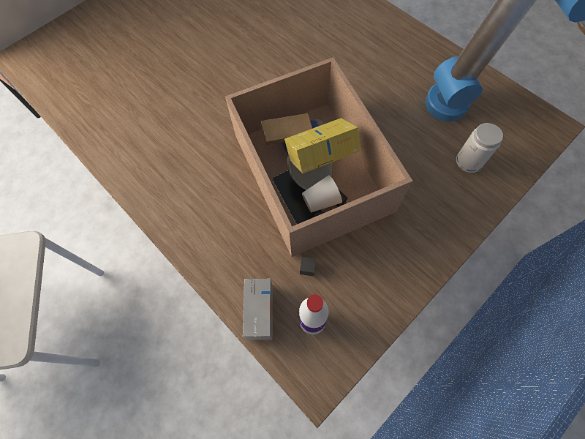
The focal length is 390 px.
Tell me how much more distant the spot at pixel column 453, row 118 is than the block located at column 307, row 266.
Answer:
Approx. 178 millimeters.
Which one is more distant from the lens: the spot at pixel column 529, row 306 or the bottle located at column 313, row 314?
Answer:
The spot at pixel column 529, row 306.
Camera distance of the box located at column 257, row 309?
Answer:
Approx. 872 millimeters.
how far the block located at column 307, row 266 from the box located at column 257, row 309
Answer:
Approx. 160 millimeters.
Distance of the spot at pixel column 310, row 165 from the lens?
Answer:
Approx. 926 millimeters.
the depth at the spot at pixel column 316, row 256?
Answer:
Approx. 990 millimeters.
Measure the straight-line distance from the bottle located at column 313, row 314 to the spot at pixel column 529, row 306.
Answer:
Approx. 739 millimeters.
